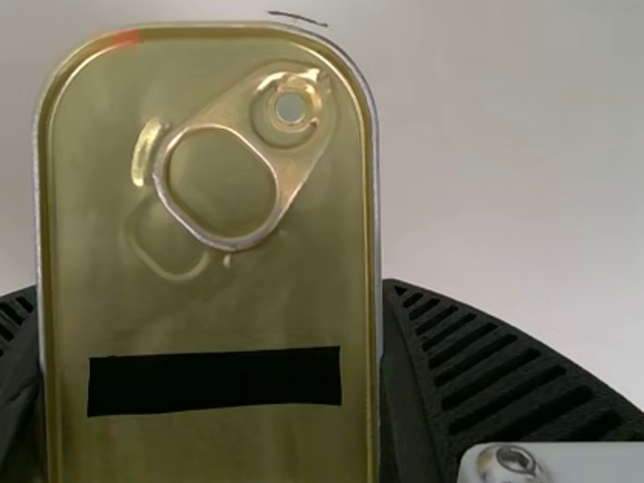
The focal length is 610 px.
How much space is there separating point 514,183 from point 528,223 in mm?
17

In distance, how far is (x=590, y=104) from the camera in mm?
254

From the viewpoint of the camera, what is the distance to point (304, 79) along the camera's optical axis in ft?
0.33

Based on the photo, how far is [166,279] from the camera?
9.8cm

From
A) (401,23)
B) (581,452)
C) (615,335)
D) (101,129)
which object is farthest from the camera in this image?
(615,335)

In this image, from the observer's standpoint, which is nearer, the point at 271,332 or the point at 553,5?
the point at 271,332

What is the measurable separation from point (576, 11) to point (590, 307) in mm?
119

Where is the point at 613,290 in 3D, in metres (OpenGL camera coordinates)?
(0.117, -0.020, -0.255)

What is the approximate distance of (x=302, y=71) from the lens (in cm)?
10.2

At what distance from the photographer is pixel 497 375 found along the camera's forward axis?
93 millimetres

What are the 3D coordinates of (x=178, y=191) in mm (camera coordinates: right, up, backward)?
(-24, 8, -99)

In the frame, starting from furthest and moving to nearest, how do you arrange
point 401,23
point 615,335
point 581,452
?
point 615,335
point 401,23
point 581,452

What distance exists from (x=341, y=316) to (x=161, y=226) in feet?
0.11

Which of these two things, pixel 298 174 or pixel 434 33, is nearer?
pixel 298 174

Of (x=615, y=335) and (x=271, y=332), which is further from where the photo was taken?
(x=615, y=335)

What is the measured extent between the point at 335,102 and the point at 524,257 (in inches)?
6.50

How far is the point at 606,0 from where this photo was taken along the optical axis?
0.26 meters

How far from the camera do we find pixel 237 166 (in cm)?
10.0

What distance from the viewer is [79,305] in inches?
3.76

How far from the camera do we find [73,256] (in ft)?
0.31

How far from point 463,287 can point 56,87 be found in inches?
7.05

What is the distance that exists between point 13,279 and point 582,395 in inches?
6.98

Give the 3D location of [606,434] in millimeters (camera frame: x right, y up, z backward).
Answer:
(37, -25, -82)
